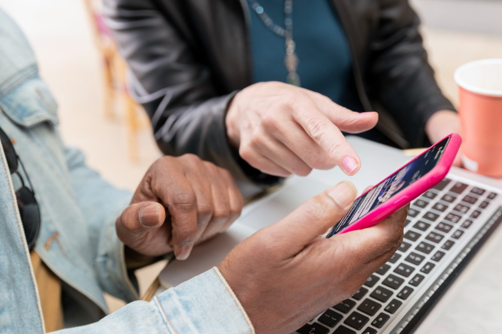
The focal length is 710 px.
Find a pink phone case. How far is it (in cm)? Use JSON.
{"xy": [412, 187], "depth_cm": 45.4}
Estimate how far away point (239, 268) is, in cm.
48.4
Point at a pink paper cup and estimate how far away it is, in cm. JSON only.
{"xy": [496, 113], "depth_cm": 64.1}
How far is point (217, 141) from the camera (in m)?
0.721
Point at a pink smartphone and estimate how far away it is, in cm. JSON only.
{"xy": [400, 187], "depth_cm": 47.2}
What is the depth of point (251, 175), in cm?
71.1
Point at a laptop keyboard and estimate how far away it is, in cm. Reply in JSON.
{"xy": [401, 268], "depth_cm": 56.7}
